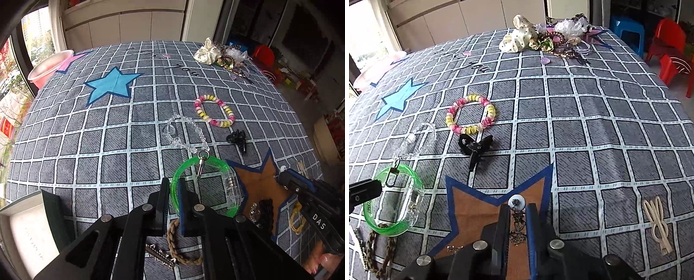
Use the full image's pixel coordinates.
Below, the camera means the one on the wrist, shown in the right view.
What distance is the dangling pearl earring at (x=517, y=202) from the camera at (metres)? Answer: 0.119
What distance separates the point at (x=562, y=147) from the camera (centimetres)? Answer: 18.3
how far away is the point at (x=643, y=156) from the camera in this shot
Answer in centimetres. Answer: 16.5
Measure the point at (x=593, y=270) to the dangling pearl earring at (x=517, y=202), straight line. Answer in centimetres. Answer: 7.2
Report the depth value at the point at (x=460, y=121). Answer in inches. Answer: 8.9
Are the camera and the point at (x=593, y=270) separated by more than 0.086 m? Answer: No
